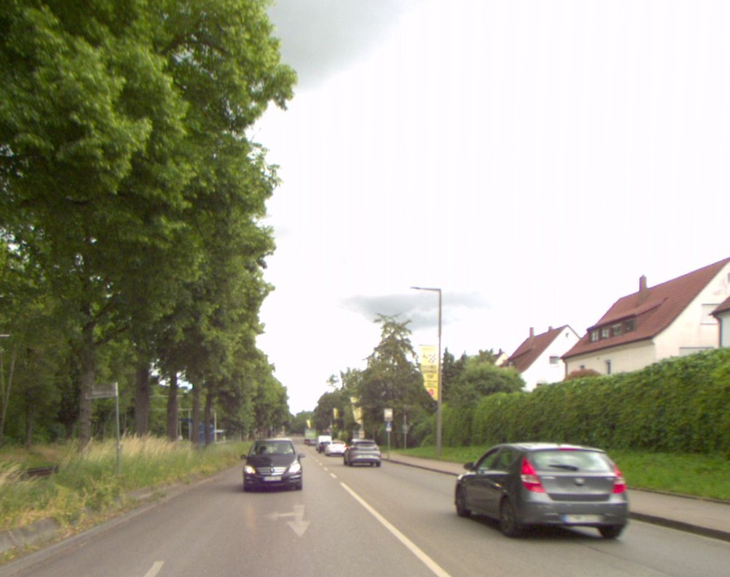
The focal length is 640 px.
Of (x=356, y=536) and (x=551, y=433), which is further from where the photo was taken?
(x=551, y=433)

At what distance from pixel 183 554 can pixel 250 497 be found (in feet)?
28.8

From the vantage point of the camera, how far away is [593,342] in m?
51.4

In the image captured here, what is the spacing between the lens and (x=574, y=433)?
2653cm

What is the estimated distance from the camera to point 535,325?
7080 centimetres

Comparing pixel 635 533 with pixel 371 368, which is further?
pixel 371 368

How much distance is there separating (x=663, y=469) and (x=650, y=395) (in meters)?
3.30

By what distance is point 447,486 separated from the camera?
2055 centimetres

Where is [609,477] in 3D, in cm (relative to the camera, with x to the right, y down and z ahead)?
(318, 250, 847)

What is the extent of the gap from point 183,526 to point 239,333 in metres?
17.8

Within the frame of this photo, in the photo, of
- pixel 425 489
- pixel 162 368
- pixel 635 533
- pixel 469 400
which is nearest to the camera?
pixel 635 533

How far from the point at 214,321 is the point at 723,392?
18287 millimetres

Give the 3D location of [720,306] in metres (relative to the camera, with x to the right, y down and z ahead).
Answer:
(18.36, 1.38, 36.74)

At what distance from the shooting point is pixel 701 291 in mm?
42589

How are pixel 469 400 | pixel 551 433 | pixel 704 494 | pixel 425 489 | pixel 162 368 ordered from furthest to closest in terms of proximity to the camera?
pixel 469 400, pixel 551 433, pixel 162 368, pixel 425 489, pixel 704 494

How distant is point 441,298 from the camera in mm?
43013

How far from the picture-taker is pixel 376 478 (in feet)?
77.8

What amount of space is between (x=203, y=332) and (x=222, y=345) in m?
0.95

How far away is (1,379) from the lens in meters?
38.1

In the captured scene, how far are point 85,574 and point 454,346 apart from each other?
57.3 m

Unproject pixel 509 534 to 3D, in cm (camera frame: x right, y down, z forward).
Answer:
(241, 410, 1038)

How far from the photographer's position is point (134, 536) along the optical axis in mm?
10229

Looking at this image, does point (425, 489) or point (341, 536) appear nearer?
point (341, 536)
